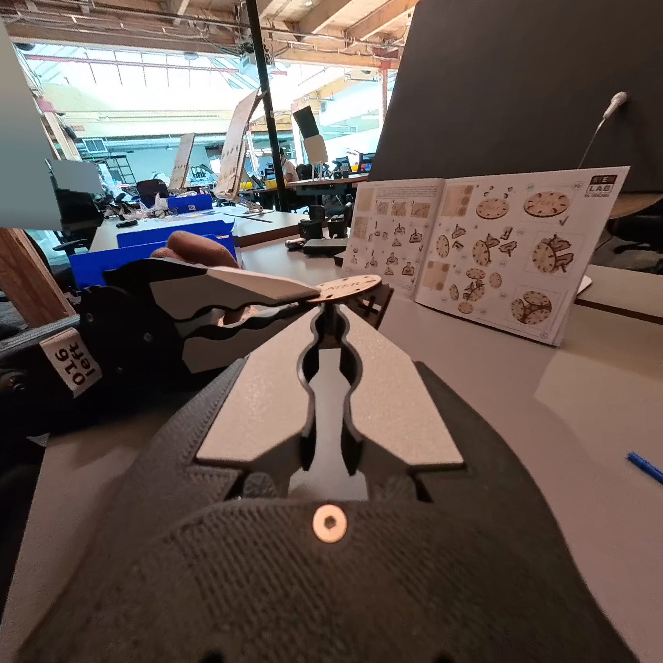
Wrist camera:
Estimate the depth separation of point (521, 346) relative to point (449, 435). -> 9.3 in
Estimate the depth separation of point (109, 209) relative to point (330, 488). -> 84.3 in
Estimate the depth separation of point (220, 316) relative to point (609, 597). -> 3.4 in
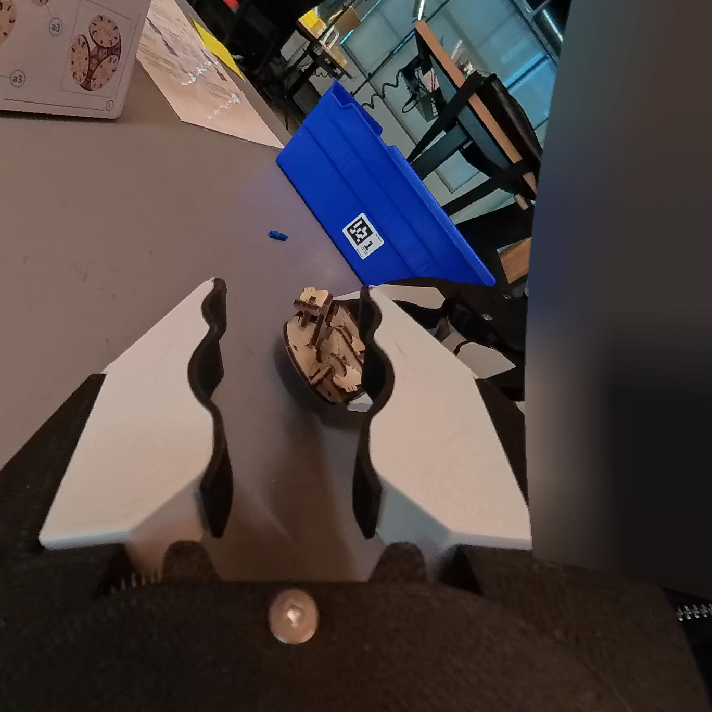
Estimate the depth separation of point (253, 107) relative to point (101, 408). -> 16.8 in
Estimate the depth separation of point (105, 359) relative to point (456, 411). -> 2.3 in
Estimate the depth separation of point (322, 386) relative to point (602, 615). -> 5.8 in
